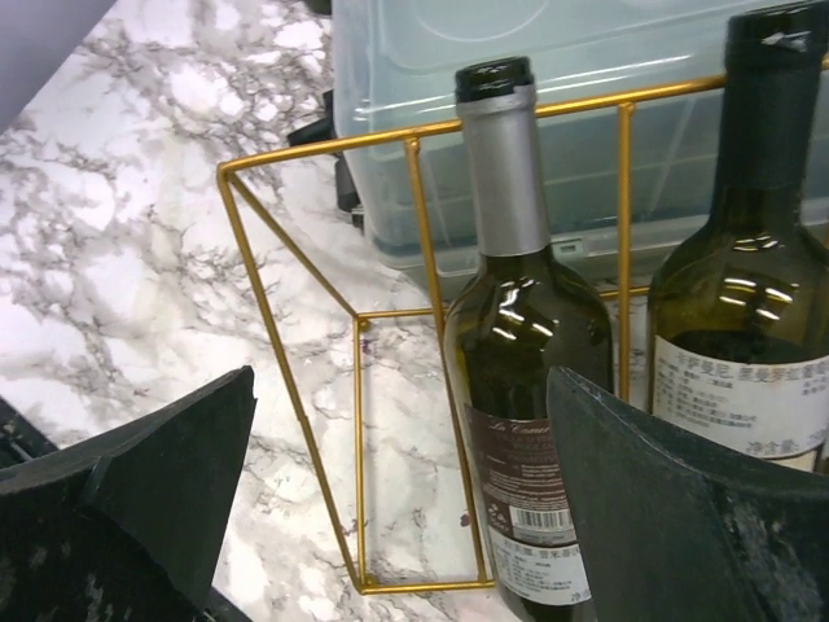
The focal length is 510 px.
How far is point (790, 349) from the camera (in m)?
0.178
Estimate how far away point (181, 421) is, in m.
0.106
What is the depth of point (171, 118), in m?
0.525
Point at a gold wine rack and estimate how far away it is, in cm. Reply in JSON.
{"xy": [390, 314], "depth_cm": 39.3}
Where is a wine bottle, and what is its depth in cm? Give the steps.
Position in the image: (525, 351)
Edges: (444, 339), (612, 339)
Size in pixels = 612 - 444 = 168 px
Actual size ≈ 6.9 cm
Depth = focal length * actual size / size in pixels = 510 * 6.9 / 168 = 20.9 cm
